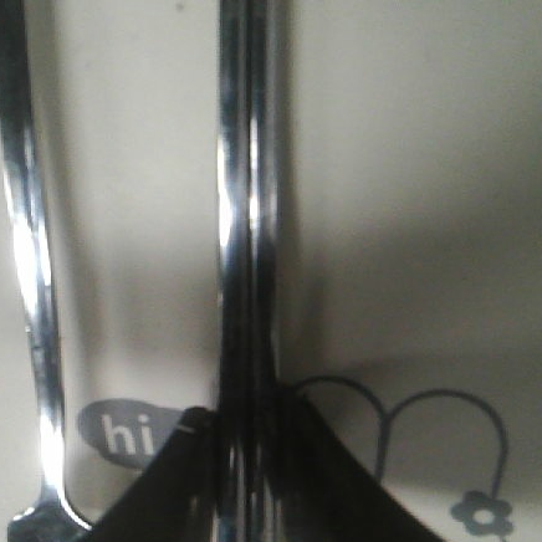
The TCP must translate sideways to align with the spoon at x=49, y=527, by forty-five millimetres to the left.
To be level with the spoon at x=49, y=527, the gripper must still advance nine millimetres.
Seen from the wrist camera, the spoon at x=49, y=527 sits off the gripper axis vertically, at twenty-six millimetres down.
